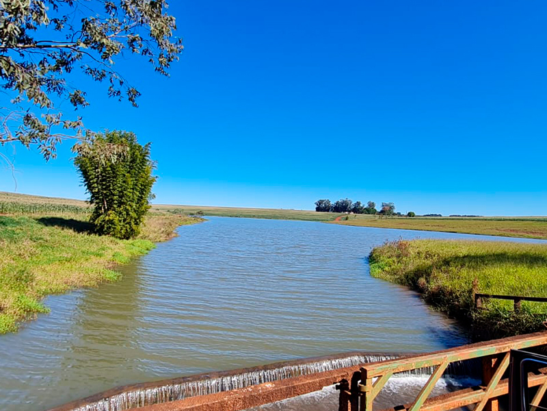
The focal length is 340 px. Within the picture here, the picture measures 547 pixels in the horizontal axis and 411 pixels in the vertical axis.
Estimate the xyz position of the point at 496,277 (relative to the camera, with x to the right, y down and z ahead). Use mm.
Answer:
(8376, 2689, 12836)

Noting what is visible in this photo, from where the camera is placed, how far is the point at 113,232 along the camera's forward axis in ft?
86.3

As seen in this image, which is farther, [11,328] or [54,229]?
[54,229]

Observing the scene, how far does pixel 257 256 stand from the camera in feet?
85.4

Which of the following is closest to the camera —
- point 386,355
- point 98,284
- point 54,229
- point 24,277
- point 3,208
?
point 386,355

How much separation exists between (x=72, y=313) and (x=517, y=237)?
2419 inches

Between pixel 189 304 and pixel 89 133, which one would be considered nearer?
pixel 89 133

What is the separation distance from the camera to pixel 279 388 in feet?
9.36

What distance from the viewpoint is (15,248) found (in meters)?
15.1

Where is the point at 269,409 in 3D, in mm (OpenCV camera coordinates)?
(-82, 3756, 6297)

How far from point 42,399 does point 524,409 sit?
24.2 feet

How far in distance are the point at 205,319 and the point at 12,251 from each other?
9813 millimetres

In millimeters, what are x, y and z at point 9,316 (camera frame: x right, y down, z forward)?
(-7252, 3030, 9359)

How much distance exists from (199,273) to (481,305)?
13.0 m

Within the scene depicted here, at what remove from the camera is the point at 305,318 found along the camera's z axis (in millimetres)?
11477

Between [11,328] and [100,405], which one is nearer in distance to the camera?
[100,405]

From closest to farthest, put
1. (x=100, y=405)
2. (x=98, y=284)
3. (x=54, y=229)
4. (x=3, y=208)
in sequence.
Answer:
1. (x=100, y=405)
2. (x=98, y=284)
3. (x=54, y=229)
4. (x=3, y=208)

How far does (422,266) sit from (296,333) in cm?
1055

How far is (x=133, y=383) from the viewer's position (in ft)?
22.7

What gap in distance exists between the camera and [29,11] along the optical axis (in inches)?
304

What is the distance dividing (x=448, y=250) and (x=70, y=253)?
844 inches

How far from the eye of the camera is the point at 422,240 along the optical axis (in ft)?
93.8

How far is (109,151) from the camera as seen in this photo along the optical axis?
36.6 ft
